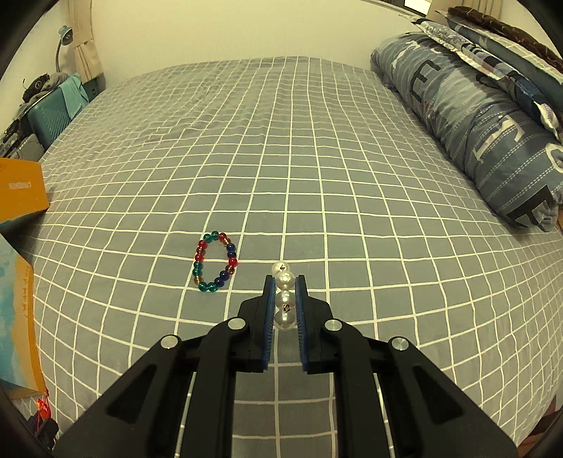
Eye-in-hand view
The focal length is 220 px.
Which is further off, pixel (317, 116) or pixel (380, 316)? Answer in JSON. {"estimate": "pixel (317, 116)"}
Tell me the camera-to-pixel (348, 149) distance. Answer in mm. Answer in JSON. {"estimate_mm": 407}
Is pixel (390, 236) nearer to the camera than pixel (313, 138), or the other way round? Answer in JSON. {"estimate": "pixel (390, 236)"}
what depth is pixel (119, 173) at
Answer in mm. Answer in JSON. {"estimate_mm": 331}
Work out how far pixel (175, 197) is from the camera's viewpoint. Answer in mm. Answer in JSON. {"estimate_mm": 293}
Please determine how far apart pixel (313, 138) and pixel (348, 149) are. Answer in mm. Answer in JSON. {"estimate_mm": 78}
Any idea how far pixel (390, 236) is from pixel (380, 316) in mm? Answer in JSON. {"estimate_mm": 113}
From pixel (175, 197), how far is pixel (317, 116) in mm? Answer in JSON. {"estimate_mm": 401}
